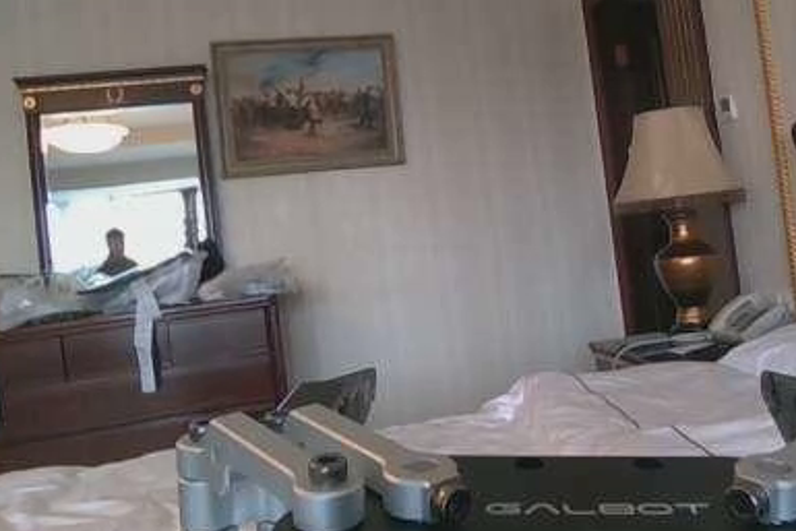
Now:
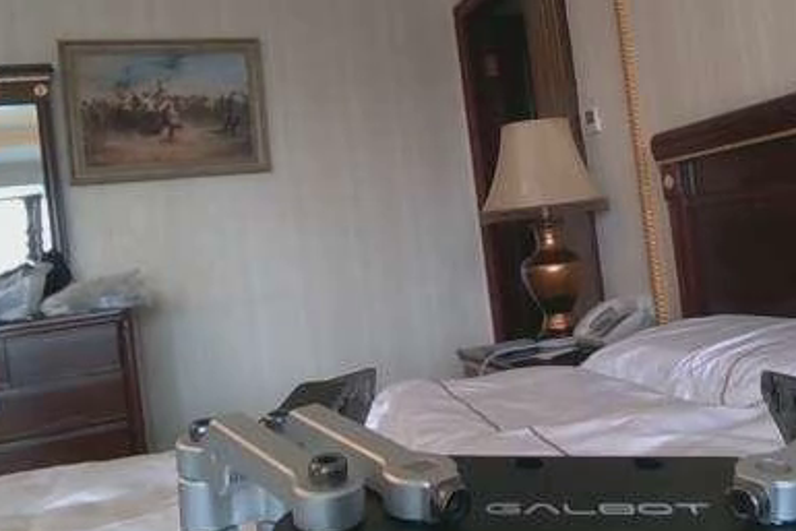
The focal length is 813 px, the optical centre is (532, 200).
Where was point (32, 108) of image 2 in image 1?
[188, 106]
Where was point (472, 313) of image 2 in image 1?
[603, 305]
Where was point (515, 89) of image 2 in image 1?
[646, 78]
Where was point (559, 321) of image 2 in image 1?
[693, 315]
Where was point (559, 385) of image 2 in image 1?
[696, 382]
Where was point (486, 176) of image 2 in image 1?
[617, 167]
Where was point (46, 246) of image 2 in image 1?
[201, 236]
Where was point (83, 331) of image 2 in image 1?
[235, 316]
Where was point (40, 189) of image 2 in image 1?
[196, 182]
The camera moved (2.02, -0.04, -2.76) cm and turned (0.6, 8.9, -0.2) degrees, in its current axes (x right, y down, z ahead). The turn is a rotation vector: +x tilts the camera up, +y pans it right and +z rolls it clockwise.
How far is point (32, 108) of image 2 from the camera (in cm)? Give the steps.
Match in image 1: (188, 106)
Lens distortion: small
With the camera's turn undone = (188, 106) rotated by (-0.6, -8.9, 0.2) degrees = (28, 106)
Parallax in x = 28 − 32 = -4 px, too small to triangulate
Estimated depth ≈ 326.0 cm
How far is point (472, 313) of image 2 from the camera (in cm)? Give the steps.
Match in image 1: (603, 305)
Lens distortion: small
With the camera's turn undone = (603, 305) rotated by (-0.6, -8.9, 0.2) degrees = (476, 314)
Parallax in x = 476 − 472 = 4 px, too small to triangulate
Estimated depth ≈ 395.9 cm
